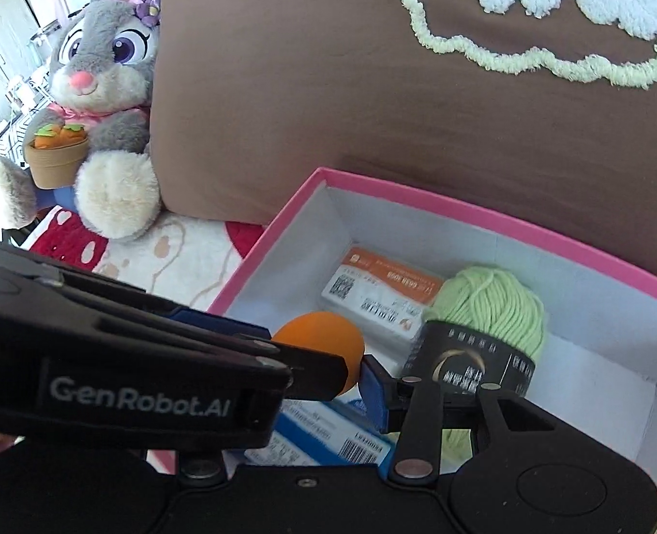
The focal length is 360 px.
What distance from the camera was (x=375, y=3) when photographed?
0.536 ft

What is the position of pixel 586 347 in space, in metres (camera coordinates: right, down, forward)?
(0.187, 0.055, 0.207)

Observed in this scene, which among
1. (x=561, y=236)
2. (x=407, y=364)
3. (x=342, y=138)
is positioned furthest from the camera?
(x=342, y=138)

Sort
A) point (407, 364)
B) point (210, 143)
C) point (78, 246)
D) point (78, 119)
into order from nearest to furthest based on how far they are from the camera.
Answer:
point (407, 364)
point (210, 143)
point (78, 119)
point (78, 246)

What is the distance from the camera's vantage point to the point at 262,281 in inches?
8.84

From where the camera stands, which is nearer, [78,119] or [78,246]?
[78,119]

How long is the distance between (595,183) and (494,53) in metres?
0.078

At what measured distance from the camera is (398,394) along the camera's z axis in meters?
0.105

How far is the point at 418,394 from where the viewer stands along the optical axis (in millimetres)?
94

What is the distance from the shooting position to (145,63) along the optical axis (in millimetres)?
379

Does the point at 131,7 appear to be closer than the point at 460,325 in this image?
No

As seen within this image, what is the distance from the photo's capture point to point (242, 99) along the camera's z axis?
0.265 metres

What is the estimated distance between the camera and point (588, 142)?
0.420ft

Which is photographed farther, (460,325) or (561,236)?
(460,325)

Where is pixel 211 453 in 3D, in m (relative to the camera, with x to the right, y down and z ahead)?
(-0.023, 0.038, 0.063)

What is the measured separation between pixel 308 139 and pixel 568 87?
0.571 feet

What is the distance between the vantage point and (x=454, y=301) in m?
0.198

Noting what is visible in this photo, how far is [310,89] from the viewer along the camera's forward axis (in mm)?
222

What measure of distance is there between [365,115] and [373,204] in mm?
57

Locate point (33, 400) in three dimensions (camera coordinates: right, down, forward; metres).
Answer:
(-0.043, 0.019, 0.037)

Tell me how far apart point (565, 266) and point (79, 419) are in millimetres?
205

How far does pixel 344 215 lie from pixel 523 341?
0.150 m

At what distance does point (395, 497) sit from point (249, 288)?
0.181m
